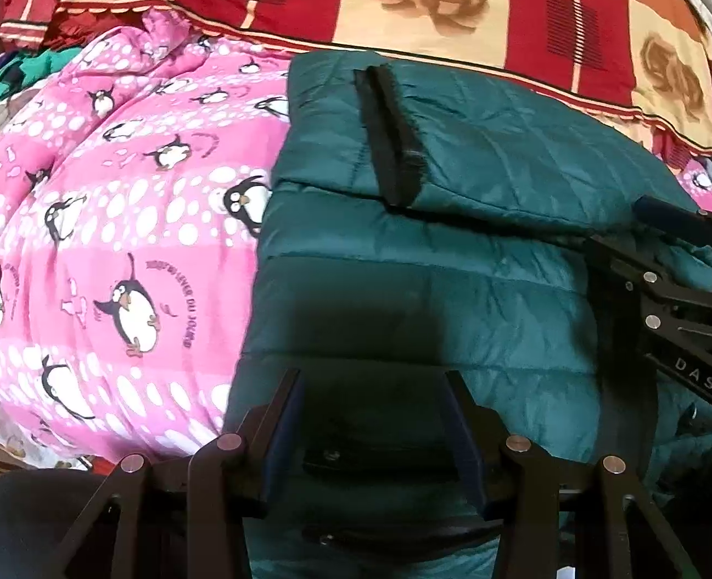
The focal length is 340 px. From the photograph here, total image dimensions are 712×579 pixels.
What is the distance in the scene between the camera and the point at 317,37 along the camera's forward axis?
40.7 cm

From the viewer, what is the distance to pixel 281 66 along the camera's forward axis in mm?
414

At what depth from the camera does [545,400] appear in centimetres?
14.1

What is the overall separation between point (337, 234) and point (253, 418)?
0.336 feet

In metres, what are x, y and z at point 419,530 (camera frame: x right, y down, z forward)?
(0.027, 0.108, 0.122)

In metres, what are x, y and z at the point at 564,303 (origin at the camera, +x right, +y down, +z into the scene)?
(0.116, 0.007, 0.163)

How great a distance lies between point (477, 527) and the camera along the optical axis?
12.5cm

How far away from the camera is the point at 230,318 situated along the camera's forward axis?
0.550 feet

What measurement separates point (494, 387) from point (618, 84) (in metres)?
0.631

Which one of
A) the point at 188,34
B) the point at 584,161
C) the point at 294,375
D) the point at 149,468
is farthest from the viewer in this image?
the point at 188,34

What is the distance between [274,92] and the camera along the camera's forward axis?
0.310 m

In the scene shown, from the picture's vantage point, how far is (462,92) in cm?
17.8

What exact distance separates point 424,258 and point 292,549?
0.153 metres

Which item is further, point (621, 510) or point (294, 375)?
point (294, 375)

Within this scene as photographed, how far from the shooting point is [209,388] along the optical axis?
158mm

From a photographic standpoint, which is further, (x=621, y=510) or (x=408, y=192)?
(x=408, y=192)

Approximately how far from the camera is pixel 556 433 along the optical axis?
133 millimetres

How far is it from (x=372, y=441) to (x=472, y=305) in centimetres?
7.9

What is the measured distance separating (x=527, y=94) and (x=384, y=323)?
0.210 metres

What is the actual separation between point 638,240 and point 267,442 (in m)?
0.239

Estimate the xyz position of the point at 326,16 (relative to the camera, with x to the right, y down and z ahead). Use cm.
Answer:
(-5.1, -41.8, 39.1)

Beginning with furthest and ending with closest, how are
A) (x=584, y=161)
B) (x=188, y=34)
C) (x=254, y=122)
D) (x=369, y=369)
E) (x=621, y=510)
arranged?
(x=188, y=34), (x=254, y=122), (x=584, y=161), (x=369, y=369), (x=621, y=510)

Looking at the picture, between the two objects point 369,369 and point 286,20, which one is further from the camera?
point 286,20
